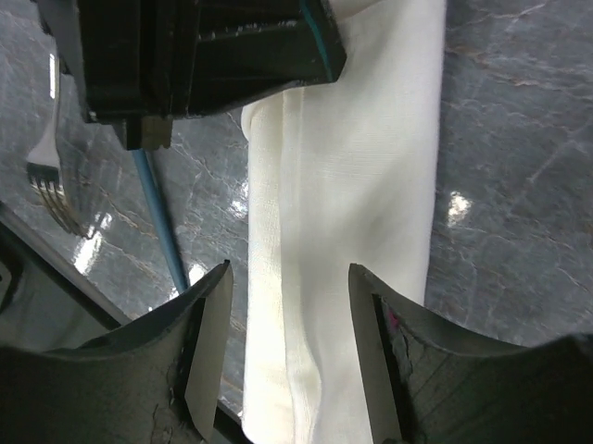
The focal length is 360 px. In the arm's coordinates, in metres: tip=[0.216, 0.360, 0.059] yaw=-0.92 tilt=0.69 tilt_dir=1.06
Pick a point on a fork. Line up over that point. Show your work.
Fork: pixel (44, 170)
Going straight down, the gripper lands at: (309, 251)
Gap right in the image ≈ -0.161 m
Gap up in the image ≈ 0.036 m
Image right, in the arm's axes = (cos(yaw), sin(yaw)) = (cos(-0.92), sin(-0.92)) = (0.606, -0.796)
Image up, in the arm's axes = (-sin(yaw), cos(yaw)) = (0.796, 0.606)
Move = gap right * image right + gap up * image up = -0.161 * (0.606, -0.796) + 0.036 * (0.796, 0.606) = (-0.069, 0.150) m
Goal = tip + move = (0.216, 0.360) + (-0.069, 0.150) = (0.147, 0.510) m
Length of the move = sqrt((-0.069)^2 + 0.150^2) = 0.165 m
Lined up to begin with (within 0.02 m)? 0.165 >= 0.02, so no
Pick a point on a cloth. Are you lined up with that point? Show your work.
Cloth: pixel (343, 152)
Going straight down, the gripper lands at: (309, 251)
Gap right in the image ≈ 0.016 m
Gap up in the image ≈ 0.048 m
Image right, in the arm's axes = (cos(yaw), sin(yaw)) = (cos(-0.92), sin(-0.92)) = (0.606, -0.796)
Image up, in the arm's axes = (-sin(yaw), cos(yaw)) = (0.796, 0.606)
Move = gap right * image right + gap up * image up = 0.016 * (0.606, -0.796) + 0.048 * (0.796, 0.606) = (0.048, 0.016) m
Goal = tip + move = (0.216, 0.360) + (0.048, 0.016) = (0.264, 0.376) m
Length of the move = sqrt(0.048^2 + 0.016^2) = 0.051 m
Lined up (within 0.02 m)? 0.051 >= 0.02, so no
